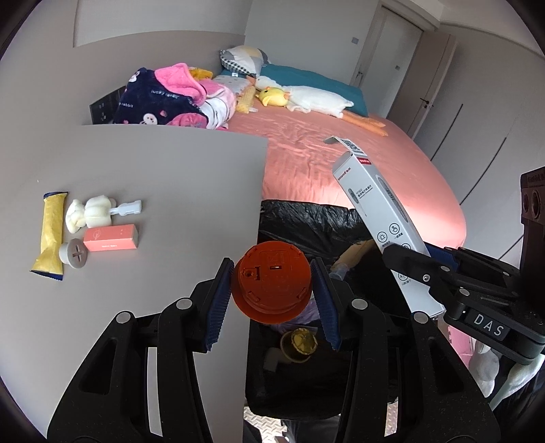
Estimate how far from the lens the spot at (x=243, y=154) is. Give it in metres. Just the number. 0.339
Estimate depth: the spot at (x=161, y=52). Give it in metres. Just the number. 0.567
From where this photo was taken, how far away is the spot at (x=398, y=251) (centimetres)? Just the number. 12.8
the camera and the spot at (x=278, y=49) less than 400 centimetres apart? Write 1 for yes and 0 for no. 1
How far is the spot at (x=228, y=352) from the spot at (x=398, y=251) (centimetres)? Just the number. 15.8
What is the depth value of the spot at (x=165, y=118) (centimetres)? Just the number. 46.0
